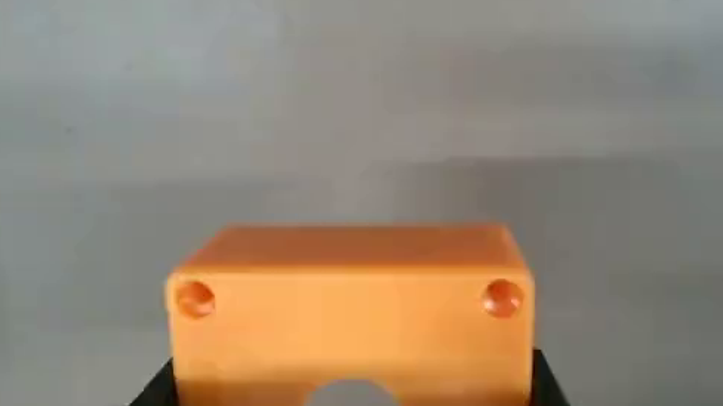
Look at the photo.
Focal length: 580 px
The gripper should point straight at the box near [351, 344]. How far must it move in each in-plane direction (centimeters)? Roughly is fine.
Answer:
left 0 centimetres, up 2 centimetres
